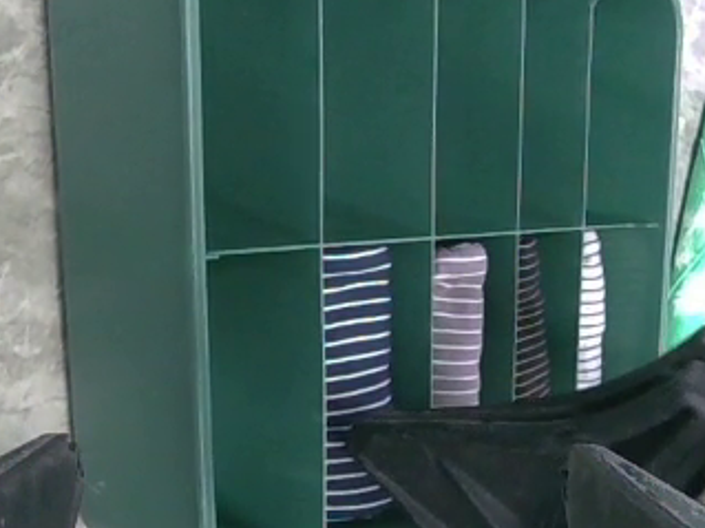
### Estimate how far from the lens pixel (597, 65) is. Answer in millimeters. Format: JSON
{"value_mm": 448}

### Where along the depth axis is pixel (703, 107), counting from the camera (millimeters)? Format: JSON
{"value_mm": 691}

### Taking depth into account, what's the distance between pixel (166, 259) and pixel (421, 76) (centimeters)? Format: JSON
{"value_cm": 13.4}

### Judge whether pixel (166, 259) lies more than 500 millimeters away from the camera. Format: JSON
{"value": false}

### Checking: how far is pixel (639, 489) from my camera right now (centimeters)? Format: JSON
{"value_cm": 11.5}

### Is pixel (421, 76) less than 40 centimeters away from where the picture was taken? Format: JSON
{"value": true}

